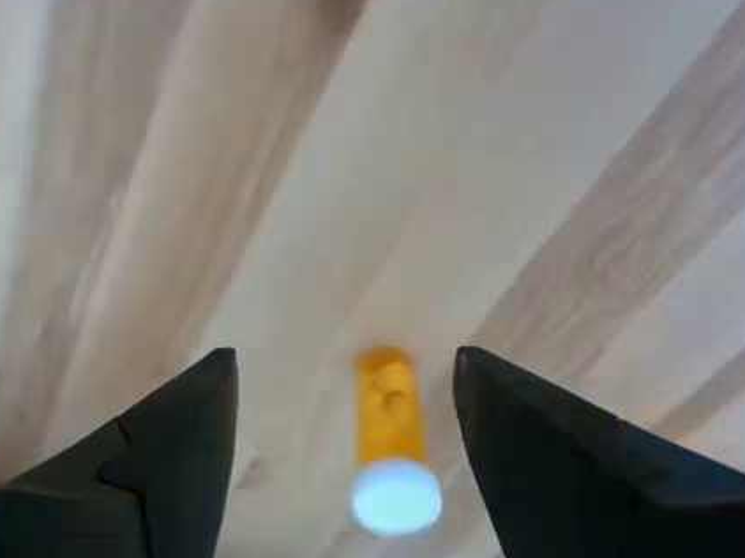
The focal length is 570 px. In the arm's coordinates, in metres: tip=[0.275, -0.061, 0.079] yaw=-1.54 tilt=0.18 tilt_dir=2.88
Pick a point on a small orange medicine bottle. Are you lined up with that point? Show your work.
Small orange medicine bottle: at (396, 491)
Where the gripper would land: (339, 201)
Offset right in the image ≈ 0.018 m
Offset up in the image ≈ -0.067 m
Image right, in the arm's axes = (cos(yaw), sin(yaw)) = (cos(-1.54), sin(-1.54)) = (0.031, -1.000)
Image up, in the arm's axes = (-sin(yaw), cos(yaw)) = (1.000, 0.031)
Move = offset right × image right + offset up × image up = 0.018 × (0.031, -1.000) + (-0.067) × (1.000, 0.031) = (-0.066, -0.020) m
Target = tip + move = (0.275, -0.061) + (-0.066, -0.020) = (0.209, -0.081) m
Distance to move = √((-0.066)² + (-0.020)²) = 0.069 m
Lined up (within 0.02 m)? 0.069 ≥ 0.02, so no
